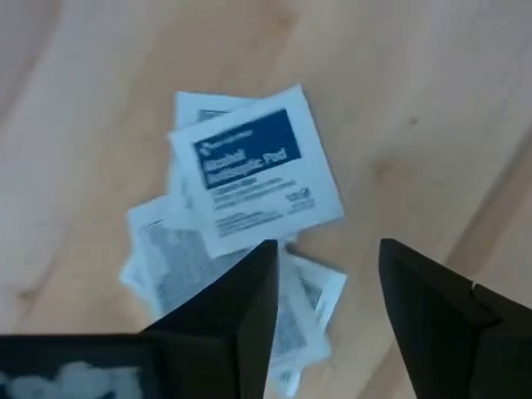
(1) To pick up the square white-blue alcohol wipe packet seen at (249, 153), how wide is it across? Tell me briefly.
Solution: Best guess: 2.0 inches.
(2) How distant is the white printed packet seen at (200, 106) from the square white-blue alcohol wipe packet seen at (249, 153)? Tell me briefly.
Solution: Around 1.0 inches.
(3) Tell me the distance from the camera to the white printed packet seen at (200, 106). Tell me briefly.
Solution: I'd say 5.2 inches.
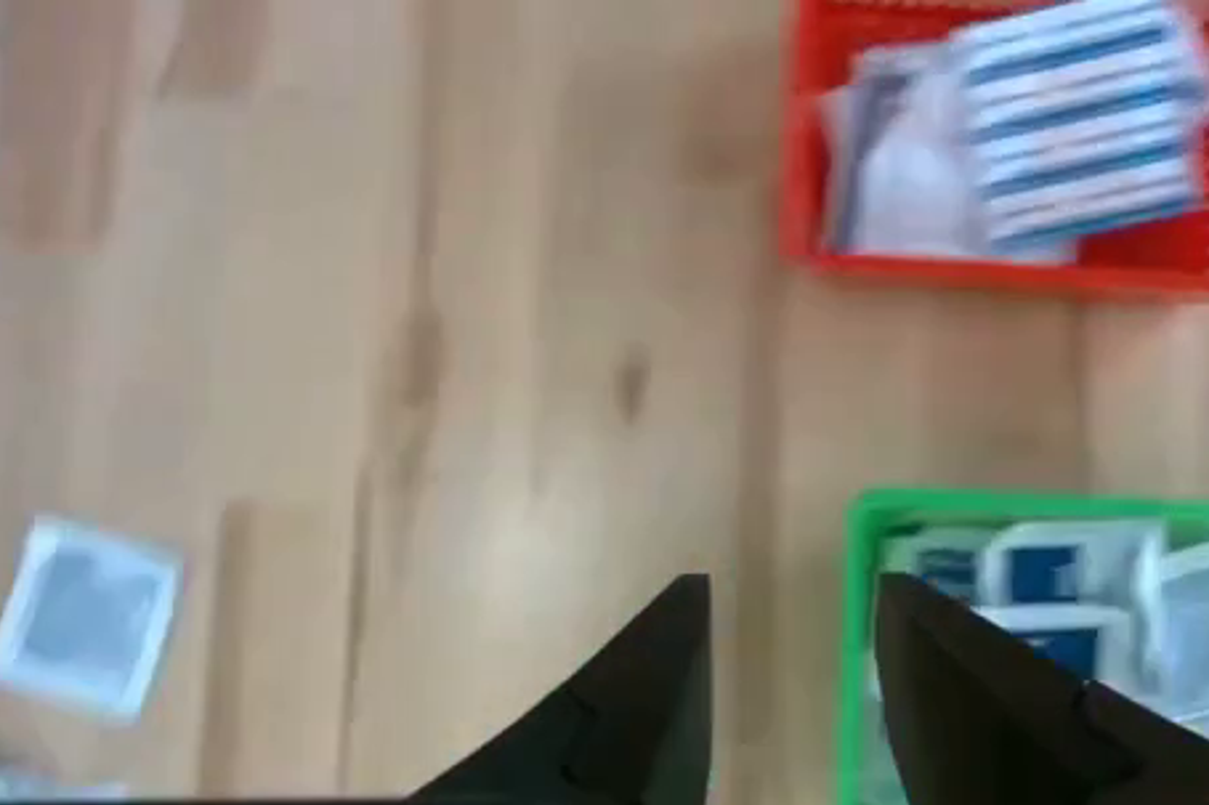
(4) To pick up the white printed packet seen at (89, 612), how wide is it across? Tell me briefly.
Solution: Best guess: 2.0 inches.
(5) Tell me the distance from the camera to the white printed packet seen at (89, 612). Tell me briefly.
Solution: I'd say 10.5 inches.
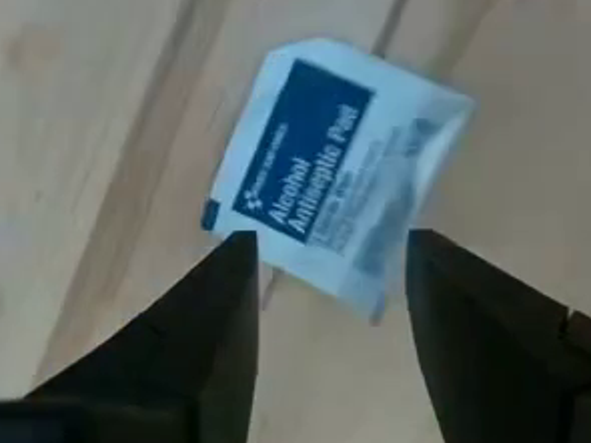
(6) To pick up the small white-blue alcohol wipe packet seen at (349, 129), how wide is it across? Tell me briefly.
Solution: Best guess: 1.7 inches.
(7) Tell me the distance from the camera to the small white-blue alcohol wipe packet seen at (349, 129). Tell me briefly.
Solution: I'd say 5.5 inches.
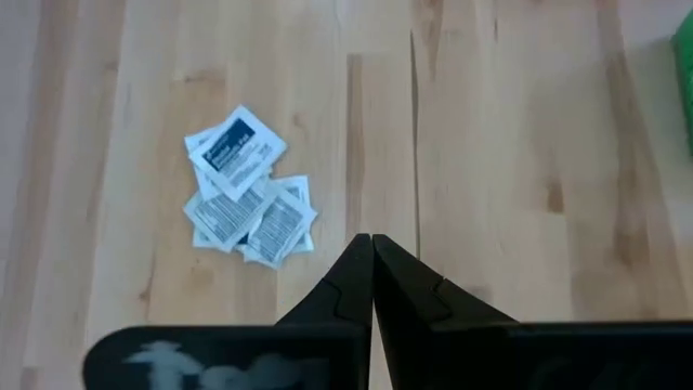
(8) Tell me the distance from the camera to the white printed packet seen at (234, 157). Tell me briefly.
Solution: I'd say 9.3 inches.
